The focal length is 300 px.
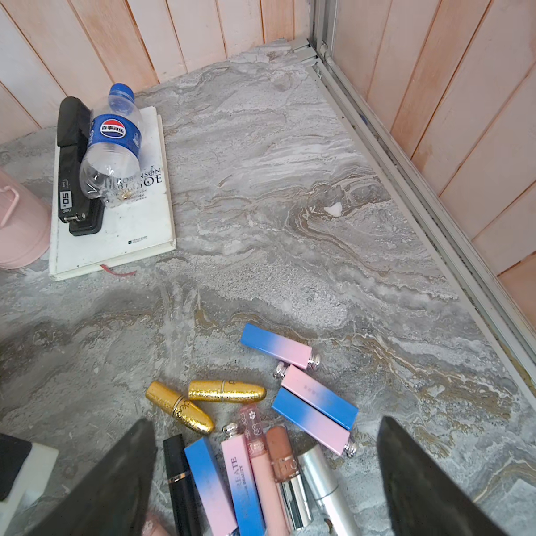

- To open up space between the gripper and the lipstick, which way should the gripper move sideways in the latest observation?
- right
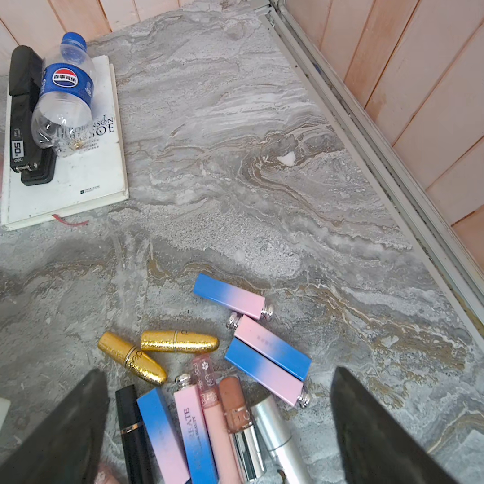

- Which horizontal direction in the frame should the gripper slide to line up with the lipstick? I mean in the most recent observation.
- left
